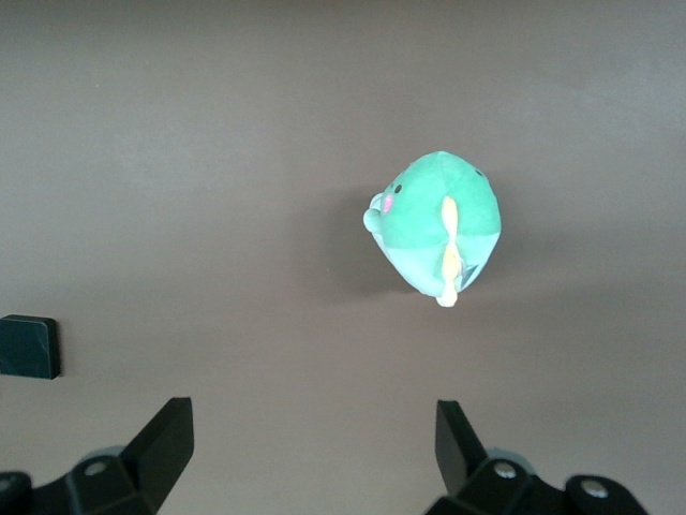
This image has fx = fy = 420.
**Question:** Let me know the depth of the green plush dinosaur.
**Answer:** About 13.1 inches

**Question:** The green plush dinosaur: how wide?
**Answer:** About 4.2 inches

